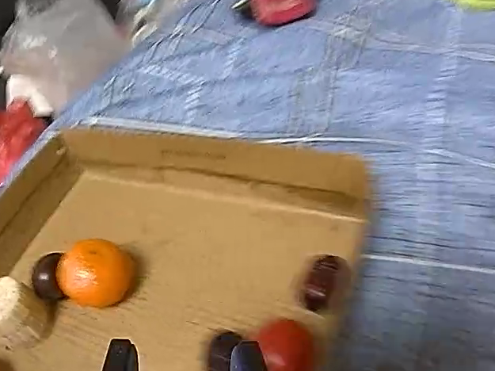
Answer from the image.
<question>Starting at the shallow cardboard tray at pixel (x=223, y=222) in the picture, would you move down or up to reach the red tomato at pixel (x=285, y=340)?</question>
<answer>Down</answer>
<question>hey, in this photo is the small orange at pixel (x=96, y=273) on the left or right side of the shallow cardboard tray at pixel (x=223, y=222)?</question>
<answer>Left</answer>
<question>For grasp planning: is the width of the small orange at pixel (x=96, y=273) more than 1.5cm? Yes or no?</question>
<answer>Yes</answer>
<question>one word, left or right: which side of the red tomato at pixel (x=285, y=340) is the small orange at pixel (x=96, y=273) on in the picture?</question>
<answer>Left</answer>
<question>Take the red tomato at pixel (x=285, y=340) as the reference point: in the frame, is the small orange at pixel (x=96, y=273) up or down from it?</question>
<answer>Up</answer>
